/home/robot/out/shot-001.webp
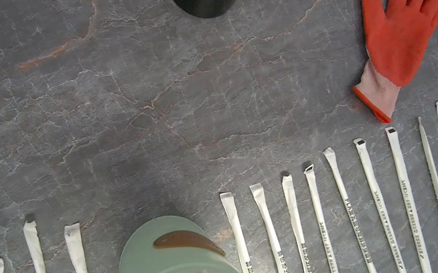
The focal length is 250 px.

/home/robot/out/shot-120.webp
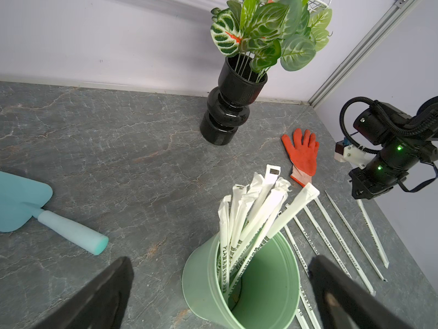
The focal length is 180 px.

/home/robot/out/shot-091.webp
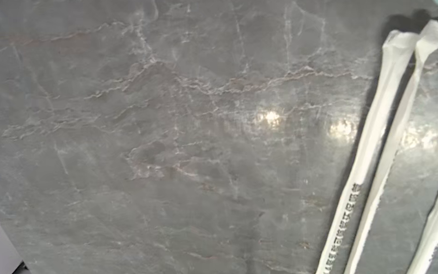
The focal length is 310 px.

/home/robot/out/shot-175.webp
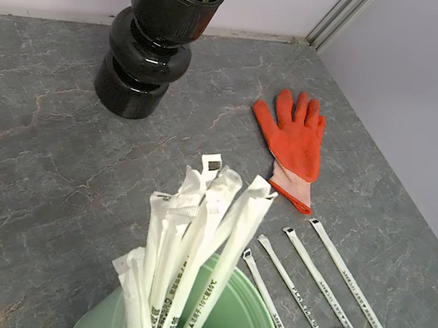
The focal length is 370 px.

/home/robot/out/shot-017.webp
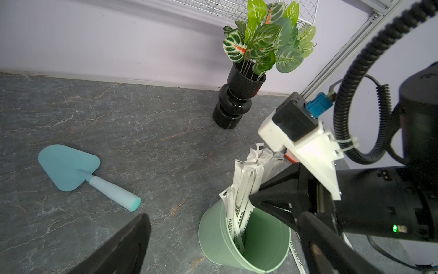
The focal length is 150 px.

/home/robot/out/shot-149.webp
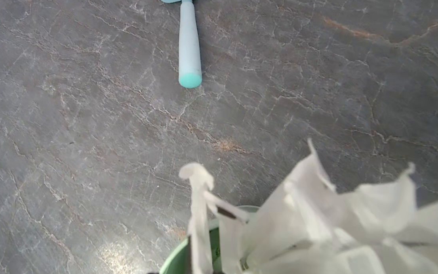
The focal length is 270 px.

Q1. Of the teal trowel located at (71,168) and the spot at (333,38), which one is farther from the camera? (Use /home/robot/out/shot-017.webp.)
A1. spot at (333,38)

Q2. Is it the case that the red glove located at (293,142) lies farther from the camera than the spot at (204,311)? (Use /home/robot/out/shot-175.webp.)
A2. yes

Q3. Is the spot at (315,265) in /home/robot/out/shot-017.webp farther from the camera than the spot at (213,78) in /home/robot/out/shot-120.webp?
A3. no

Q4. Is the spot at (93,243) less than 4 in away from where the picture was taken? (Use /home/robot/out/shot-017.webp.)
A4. no

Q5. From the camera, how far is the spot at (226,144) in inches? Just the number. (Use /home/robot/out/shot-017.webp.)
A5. 18.4

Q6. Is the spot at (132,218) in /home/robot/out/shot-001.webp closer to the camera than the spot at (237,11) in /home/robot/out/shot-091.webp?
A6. no

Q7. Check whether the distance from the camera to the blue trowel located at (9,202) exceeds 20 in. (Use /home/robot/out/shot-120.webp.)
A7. no

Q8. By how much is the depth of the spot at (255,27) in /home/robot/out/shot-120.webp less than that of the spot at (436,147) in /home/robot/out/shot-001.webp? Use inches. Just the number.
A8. 6.0

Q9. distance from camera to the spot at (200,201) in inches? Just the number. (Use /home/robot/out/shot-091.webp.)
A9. 9.1

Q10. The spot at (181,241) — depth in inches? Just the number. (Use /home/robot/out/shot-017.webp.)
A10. 11.9

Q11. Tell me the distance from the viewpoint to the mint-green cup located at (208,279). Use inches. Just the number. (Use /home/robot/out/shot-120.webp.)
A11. 7.8

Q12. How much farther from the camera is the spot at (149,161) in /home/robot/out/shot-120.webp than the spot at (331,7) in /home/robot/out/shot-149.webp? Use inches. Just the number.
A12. 2.9

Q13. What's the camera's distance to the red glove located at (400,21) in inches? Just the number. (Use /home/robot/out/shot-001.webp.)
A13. 15.2

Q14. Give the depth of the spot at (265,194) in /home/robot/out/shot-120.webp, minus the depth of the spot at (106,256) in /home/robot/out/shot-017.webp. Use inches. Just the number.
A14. 5.1

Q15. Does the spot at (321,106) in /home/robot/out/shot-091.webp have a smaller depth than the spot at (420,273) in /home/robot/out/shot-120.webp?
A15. yes

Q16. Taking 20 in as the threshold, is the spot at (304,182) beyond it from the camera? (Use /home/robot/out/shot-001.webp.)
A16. no

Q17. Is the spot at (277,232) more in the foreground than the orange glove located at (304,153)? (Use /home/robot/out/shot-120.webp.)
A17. yes

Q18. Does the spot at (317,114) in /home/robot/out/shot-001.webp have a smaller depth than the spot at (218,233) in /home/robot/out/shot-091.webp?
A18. no

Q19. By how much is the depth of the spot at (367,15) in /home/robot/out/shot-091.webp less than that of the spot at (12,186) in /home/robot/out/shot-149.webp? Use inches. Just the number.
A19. 7.0

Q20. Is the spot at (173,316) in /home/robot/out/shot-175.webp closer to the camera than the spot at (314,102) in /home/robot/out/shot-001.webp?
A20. yes

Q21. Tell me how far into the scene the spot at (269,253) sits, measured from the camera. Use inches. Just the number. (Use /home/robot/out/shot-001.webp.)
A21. 12.1

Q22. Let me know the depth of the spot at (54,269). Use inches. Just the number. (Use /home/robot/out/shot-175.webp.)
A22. 13.1

